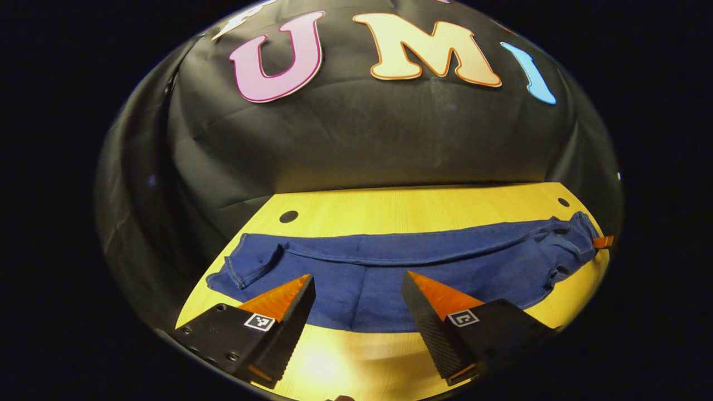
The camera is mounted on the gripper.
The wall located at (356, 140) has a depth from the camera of 402 mm.
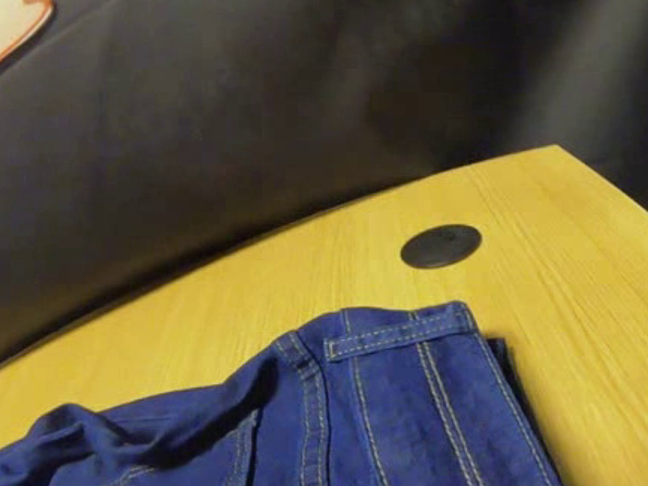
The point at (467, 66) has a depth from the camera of 397 mm.
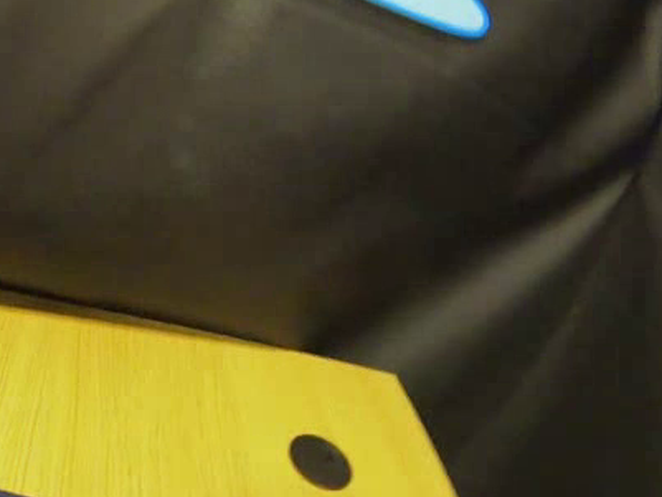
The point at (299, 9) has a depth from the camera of 356 mm.
